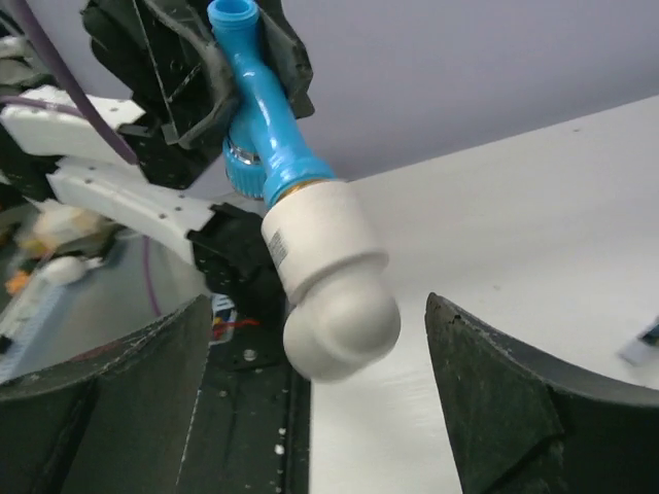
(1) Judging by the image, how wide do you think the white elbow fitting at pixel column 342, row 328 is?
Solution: Maybe 3 centimeters.
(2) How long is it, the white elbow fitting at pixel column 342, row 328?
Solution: I'd put the white elbow fitting at pixel column 342, row 328 at 7 centimeters.
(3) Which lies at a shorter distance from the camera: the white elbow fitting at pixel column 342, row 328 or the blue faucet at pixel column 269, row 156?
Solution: the white elbow fitting
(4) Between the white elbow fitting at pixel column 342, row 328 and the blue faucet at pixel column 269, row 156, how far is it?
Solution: Around 7 centimeters, point to point.
